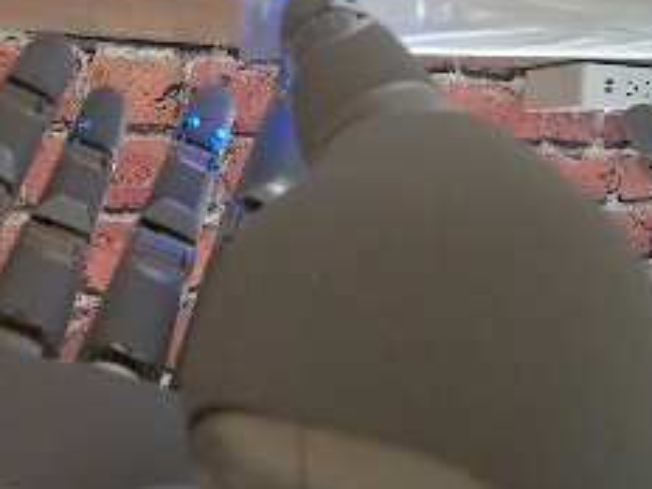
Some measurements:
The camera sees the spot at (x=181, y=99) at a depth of 55 centimetres.
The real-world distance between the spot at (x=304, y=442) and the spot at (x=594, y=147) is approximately 92 centimetres.
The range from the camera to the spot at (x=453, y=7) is 16 centimetres.
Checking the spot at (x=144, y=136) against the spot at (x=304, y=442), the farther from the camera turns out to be the spot at (x=144, y=136).
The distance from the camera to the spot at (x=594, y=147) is 90 centimetres.
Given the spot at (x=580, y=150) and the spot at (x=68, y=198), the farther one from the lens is the spot at (x=580, y=150).
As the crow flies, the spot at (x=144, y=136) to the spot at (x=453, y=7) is 42 centimetres.
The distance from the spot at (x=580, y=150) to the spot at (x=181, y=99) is 55 centimetres.
